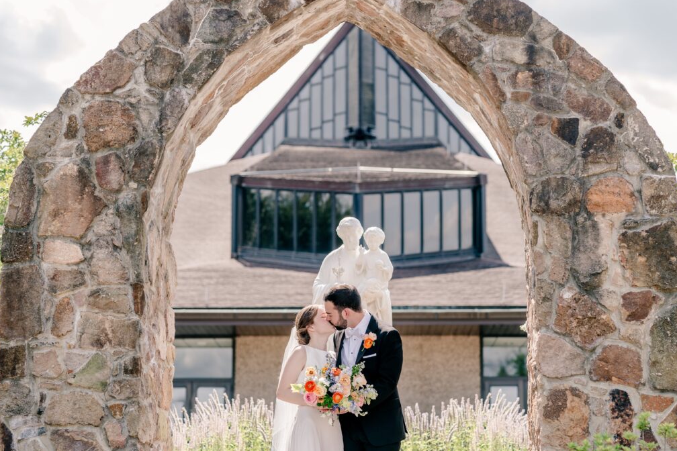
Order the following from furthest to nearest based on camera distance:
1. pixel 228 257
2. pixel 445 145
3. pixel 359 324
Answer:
pixel 445 145
pixel 228 257
pixel 359 324

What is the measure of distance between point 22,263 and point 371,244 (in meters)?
2.96

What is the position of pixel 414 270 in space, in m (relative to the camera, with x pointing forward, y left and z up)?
(16.11, -1.38, -0.82)

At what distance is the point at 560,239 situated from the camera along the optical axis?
608cm

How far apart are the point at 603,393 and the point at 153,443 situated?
3140 mm

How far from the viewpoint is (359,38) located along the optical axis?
22.2m

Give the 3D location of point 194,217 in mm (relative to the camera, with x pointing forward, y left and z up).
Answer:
(19110, 3119, 167)

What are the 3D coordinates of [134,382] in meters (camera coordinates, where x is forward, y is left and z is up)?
(6.06, 1.40, -1.08)

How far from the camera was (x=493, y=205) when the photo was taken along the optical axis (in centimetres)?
1964

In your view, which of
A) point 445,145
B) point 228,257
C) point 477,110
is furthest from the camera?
point 445,145

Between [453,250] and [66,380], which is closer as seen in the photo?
[66,380]

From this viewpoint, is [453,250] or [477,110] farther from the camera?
[453,250]

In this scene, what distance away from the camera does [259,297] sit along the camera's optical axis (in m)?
13.9

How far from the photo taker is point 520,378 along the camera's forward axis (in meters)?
15.3

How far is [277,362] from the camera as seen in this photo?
14708 millimetres

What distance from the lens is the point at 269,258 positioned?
1708 centimetres

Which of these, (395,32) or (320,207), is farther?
(320,207)

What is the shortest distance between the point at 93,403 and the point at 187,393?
9.57m

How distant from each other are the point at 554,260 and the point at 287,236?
38.2 feet

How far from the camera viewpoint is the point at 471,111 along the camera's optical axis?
7310mm

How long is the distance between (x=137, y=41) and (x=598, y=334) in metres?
3.85

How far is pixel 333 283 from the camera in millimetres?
7562

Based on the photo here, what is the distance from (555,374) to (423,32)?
261cm
